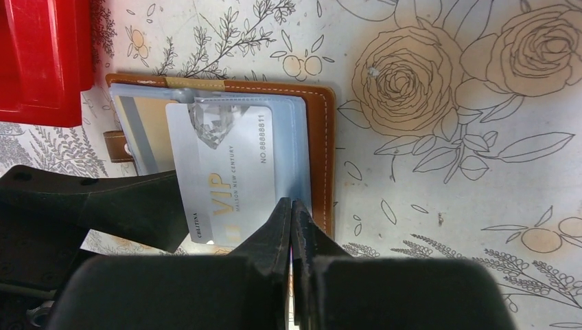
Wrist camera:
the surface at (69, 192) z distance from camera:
0.159 metres
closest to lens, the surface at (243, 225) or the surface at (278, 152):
the surface at (278, 152)
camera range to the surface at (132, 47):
0.179 metres
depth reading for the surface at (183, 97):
0.148 metres
